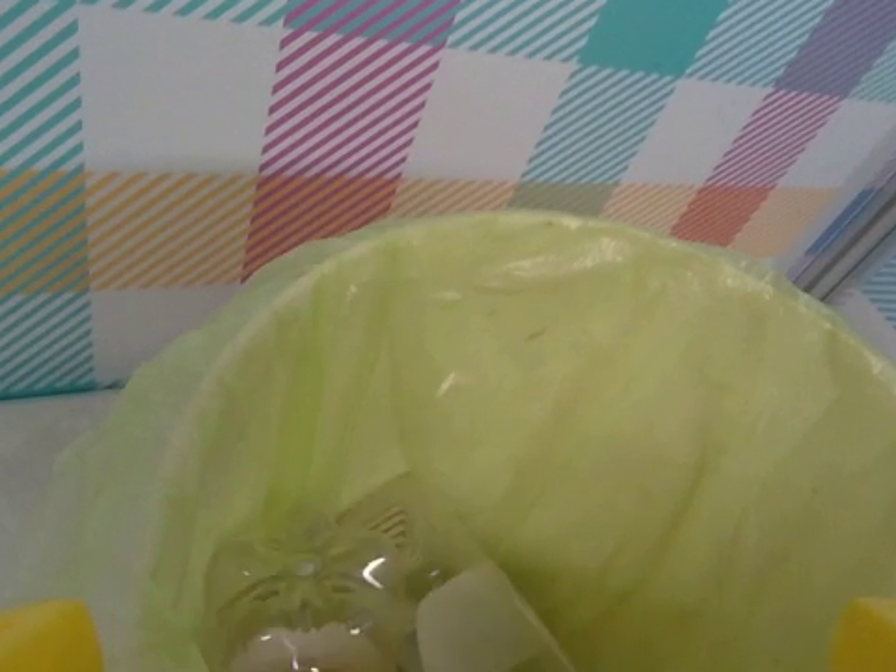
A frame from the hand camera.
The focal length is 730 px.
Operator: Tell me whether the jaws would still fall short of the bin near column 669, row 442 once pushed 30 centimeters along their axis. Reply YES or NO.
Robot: NO
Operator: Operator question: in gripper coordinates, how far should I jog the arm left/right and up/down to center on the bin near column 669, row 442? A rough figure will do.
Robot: You'd move 0.09 meters right and 0.09 meters down.
